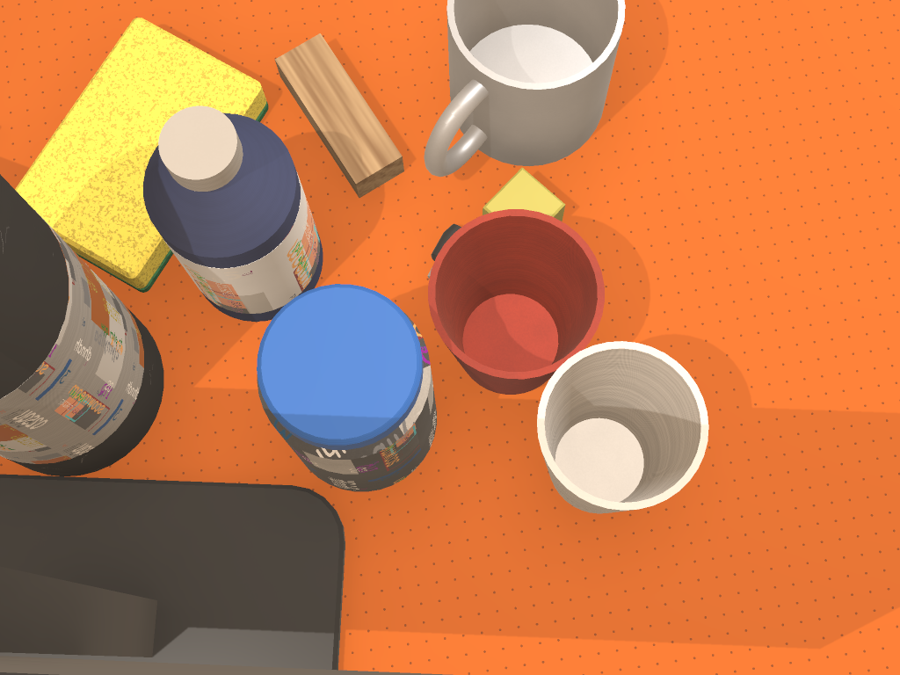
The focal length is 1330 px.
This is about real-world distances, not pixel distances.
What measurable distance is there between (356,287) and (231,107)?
167 mm

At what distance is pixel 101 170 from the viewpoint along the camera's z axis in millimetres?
633

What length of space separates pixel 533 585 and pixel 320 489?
10.8 cm

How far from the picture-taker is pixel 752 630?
0.604 metres

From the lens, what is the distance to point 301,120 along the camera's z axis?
0.667 metres

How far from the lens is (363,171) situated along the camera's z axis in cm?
63.8

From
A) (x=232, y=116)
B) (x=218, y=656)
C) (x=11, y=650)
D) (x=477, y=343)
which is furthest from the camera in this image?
(x=477, y=343)

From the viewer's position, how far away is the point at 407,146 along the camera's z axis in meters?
0.663

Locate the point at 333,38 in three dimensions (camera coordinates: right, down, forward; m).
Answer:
(-0.059, -0.152, 0.677)

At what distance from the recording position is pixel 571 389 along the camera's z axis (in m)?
0.563

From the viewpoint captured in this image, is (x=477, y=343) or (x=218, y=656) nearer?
(x=218, y=656)

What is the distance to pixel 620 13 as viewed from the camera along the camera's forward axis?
0.580 m

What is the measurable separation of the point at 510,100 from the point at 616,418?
6.07 inches

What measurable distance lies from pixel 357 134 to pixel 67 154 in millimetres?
138

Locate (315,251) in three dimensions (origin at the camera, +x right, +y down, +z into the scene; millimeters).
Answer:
(-63, -40, 619)

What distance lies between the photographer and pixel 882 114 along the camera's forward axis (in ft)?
2.174

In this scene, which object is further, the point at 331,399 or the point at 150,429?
the point at 150,429
